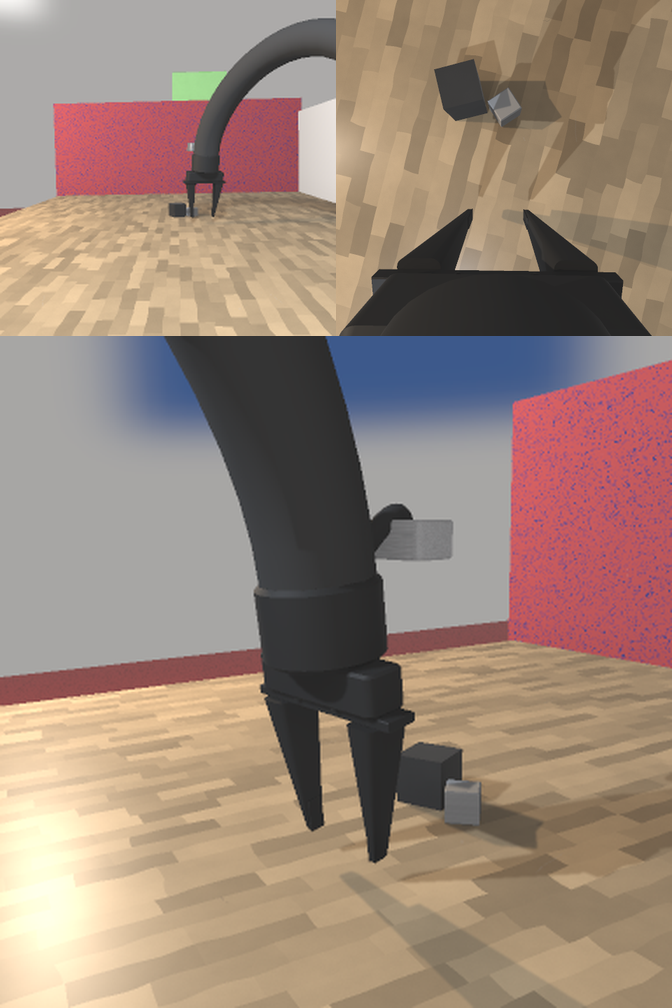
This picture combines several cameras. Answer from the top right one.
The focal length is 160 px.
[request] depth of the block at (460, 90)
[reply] 149mm
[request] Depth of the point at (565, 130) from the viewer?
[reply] 187mm
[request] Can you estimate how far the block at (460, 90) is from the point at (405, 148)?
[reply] 97mm
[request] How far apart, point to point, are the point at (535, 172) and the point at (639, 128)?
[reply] 124mm
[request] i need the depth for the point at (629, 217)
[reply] 187mm
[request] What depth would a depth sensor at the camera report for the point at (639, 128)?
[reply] 187mm
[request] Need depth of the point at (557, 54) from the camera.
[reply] 187mm
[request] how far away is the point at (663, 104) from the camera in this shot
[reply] 187mm
